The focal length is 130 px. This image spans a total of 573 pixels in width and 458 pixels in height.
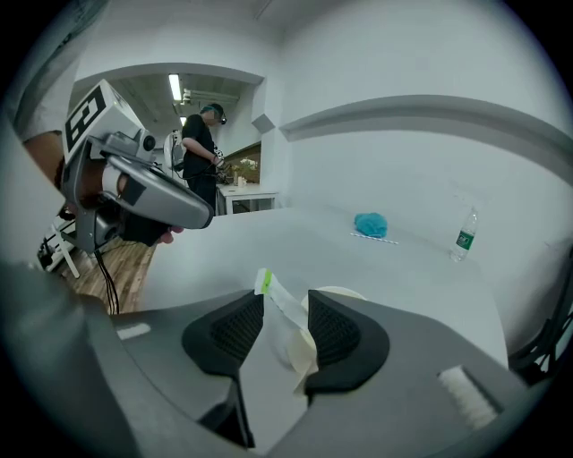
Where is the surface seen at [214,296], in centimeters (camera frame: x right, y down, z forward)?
(-13.2, 12.8, 21.4)

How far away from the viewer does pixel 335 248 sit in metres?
0.402

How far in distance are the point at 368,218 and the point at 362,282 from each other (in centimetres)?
33.2

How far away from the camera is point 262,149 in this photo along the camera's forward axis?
158.7 cm

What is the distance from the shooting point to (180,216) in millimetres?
99

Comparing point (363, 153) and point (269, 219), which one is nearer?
point (269, 219)

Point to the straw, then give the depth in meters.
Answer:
[374, 238], 0.473 meters

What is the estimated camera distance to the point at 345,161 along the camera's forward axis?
91.0 centimetres

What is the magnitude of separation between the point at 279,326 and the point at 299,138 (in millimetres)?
1523

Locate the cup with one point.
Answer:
[337,291]

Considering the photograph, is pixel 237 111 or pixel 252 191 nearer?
pixel 252 191

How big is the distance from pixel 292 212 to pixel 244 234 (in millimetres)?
344

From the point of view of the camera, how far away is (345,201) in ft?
3.195

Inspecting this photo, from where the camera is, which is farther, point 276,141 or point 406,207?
point 276,141

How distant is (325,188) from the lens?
110.9 centimetres

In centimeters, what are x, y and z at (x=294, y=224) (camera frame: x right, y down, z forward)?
(3.0, -0.6, 55.8)

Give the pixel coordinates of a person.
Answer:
(201, 144)

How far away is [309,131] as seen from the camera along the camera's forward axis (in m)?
1.134

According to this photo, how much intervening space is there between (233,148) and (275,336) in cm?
368.1

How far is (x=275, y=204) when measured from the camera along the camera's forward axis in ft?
4.728
